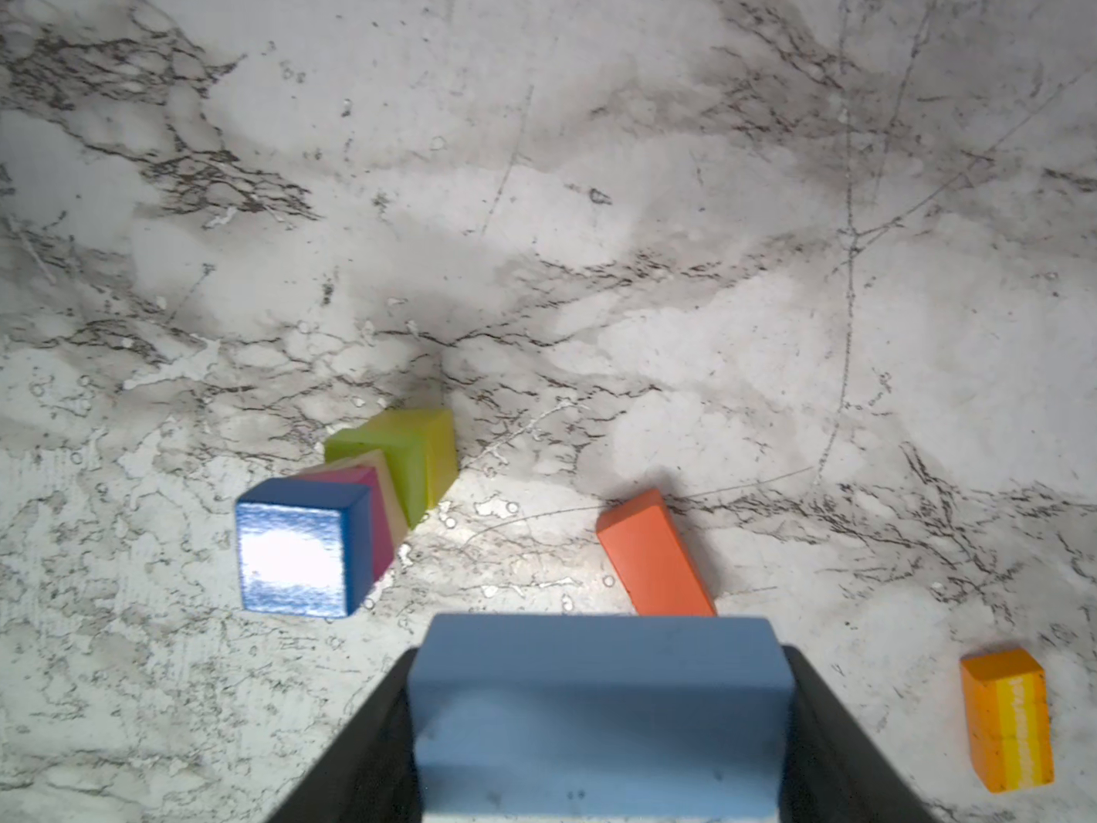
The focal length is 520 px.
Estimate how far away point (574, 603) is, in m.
0.236
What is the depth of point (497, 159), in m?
0.198
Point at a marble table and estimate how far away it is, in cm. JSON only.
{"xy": [928, 259], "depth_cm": 20.1}
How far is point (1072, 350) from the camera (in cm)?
20.6
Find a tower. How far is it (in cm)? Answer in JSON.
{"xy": [350, 516], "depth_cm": 13.5}
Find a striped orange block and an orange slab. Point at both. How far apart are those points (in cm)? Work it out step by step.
Striped orange block: pixel (1007, 720), depth ≈ 22.6 cm
Orange slab: pixel (654, 557), depth ≈ 21.3 cm
Difference in the image plane ≈ 17.1 cm
Depth difference = 22.6 - 21.3 = 1.3 cm
Straight-line distance = √(difference in the image plane² + depth difference²) = √(17.1² + 1.3²) = 17.1 cm
